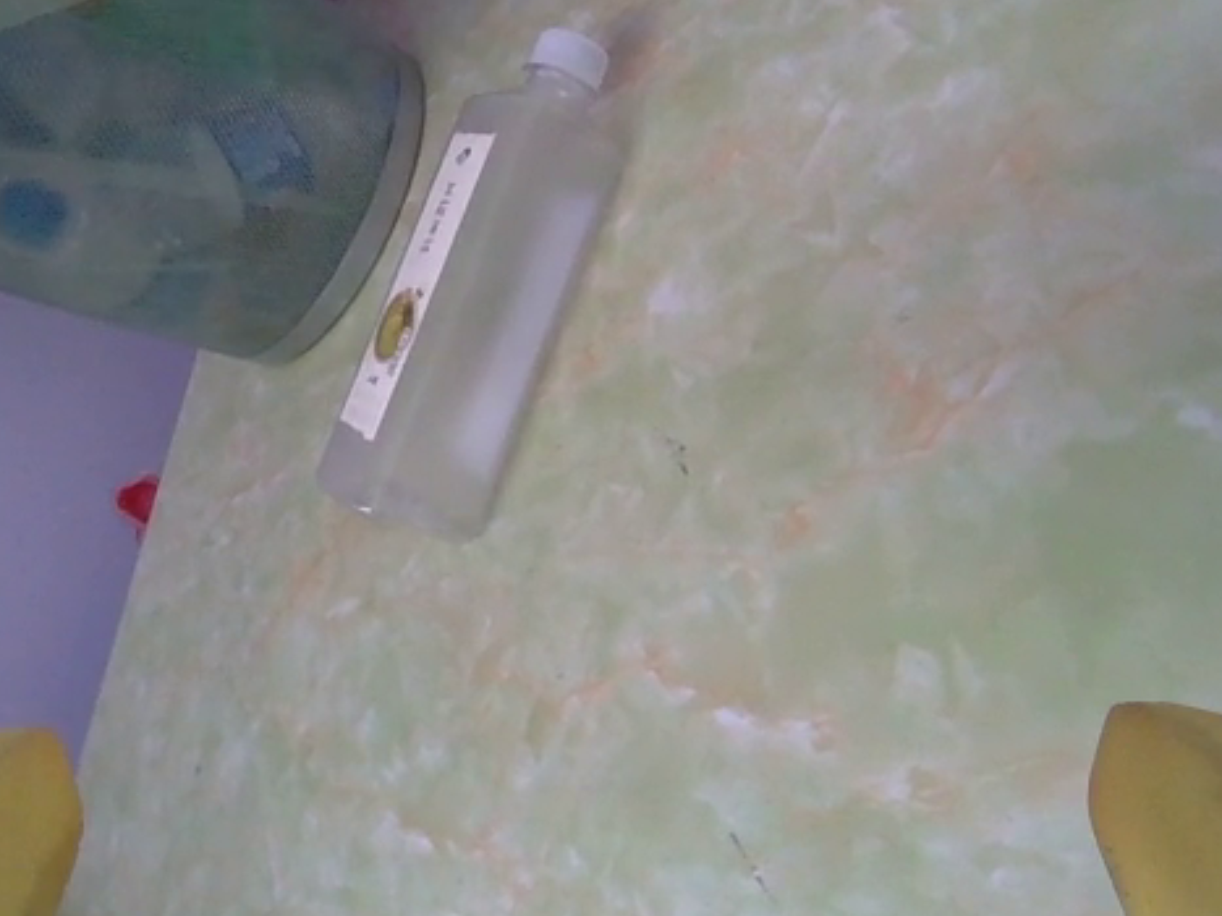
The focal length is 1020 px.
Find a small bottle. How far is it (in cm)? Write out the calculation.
Pixel: (417, 451)
Endpoints: (394, 515), (580, 34)
Apparent size = sqrt((580 - 394)^2 + (515 - 34)^2) = 516 px
True size: about 20.0 cm
Depth = focal length * true size / apparent size = 1020 * 20.0 / 516 = 39.5 cm
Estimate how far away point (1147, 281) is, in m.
0.24
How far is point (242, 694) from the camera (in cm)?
51.6
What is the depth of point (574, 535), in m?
0.36
